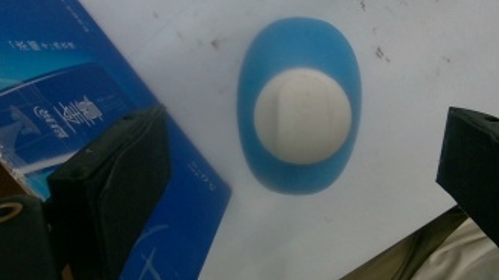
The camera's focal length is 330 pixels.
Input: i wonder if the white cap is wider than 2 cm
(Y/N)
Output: Y
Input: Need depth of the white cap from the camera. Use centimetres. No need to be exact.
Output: 11
